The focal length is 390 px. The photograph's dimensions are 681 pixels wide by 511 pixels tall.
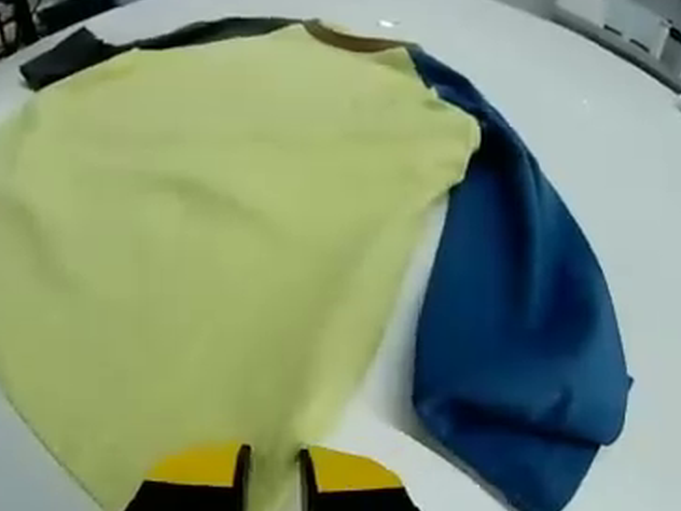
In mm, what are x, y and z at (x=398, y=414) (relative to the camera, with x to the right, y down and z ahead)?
(22, 56, 131)

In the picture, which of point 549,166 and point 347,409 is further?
point 549,166

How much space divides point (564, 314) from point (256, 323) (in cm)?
14.1

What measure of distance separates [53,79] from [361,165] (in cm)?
33.2

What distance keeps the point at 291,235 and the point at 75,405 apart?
118mm

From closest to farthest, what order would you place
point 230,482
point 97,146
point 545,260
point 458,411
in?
point 230,482 → point 458,411 → point 545,260 → point 97,146

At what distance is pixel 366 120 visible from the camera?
0.828 ft

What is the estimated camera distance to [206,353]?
5.34 inches

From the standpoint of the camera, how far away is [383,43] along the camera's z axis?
0.33m

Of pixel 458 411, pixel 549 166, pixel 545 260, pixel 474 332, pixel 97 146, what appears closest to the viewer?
pixel 458 411

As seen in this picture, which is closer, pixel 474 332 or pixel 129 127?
pixel 474 332

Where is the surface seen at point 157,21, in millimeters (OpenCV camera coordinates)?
(-236, -332, 433)

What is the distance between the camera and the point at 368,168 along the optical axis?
0.22 meters

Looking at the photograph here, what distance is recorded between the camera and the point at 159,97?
26.3 cm

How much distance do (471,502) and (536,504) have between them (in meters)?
0.03

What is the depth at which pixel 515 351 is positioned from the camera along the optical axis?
0.473 ft

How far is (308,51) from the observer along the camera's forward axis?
0.33 meters

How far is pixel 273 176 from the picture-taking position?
20.7 cm

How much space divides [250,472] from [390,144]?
19.3 cm

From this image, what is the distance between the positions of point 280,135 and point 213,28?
237 millimetres

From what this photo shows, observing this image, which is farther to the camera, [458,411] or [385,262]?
[385,262]

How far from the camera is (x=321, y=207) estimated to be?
0.637ft

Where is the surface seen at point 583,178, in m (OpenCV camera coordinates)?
(0.190, -0.058, 0.258)
